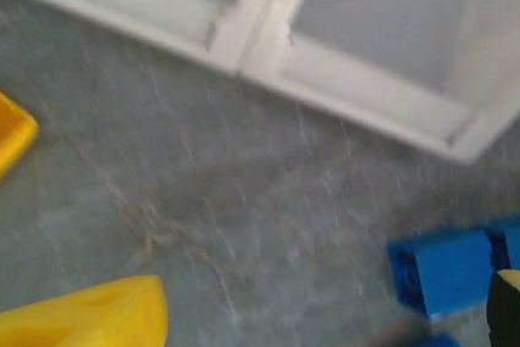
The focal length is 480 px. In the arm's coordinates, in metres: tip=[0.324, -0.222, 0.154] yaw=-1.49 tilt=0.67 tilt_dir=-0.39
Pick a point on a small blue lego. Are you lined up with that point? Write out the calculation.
Small blue lego: pixel (442, 268)
Where the gripper would land if lowered straight down: (225, 233)
Gap right in the image: about 0.096 m
Gap up in the image: about -0.018 m
Image right, in the arm's axes = (cos(yaw), sin(yaw)) = (cos(-1.49), sin(-1.49)) = (0.081, -0.997)
Image up, in the arm's axes = (-sin(yaw), cos(yaw)) = (0.997, 0.081)
Move = gap right * image right + gap up * image up = 0.096 * (0.081, -0.997) + (-0.018) * (0.997, 0.081) = (-0.010, -0.097) m
Target = tip + move = (0.324, -0.222) + (-0.010, -0.097) = (0.314, -0.319) m
Length of the move = sqrt((-0.010)^2 + (-0.097)^2) = 0.098 m
Lined up (within 0.02 m)? 0.098 >= 0.02, so no
